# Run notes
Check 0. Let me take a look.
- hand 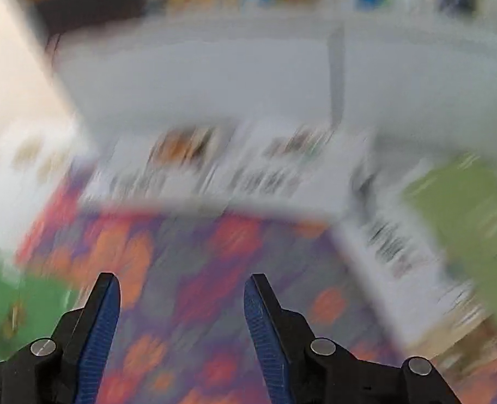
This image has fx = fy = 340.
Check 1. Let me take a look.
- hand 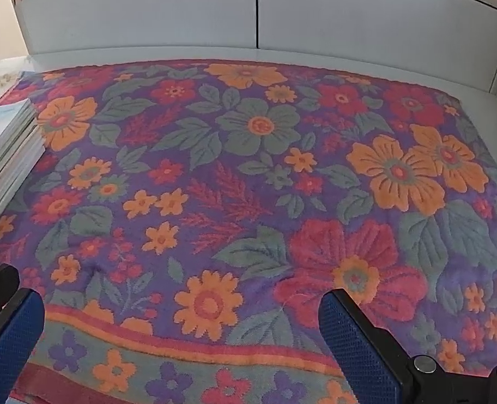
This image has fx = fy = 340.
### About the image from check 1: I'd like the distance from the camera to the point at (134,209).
28.5 centimeters

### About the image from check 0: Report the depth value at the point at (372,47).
36.0 centimeters

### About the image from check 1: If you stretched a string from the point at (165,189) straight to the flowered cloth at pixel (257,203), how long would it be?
8.6 centimeters

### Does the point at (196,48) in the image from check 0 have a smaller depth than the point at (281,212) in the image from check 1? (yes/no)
No

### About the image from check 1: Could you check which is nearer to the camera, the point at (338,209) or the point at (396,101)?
The point at (338,209)

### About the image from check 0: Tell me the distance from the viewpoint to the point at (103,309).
9.2 centimeters

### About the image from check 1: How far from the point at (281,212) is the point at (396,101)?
27.3 centimeters

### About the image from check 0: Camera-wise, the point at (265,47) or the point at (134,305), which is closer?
The point at (134,305)

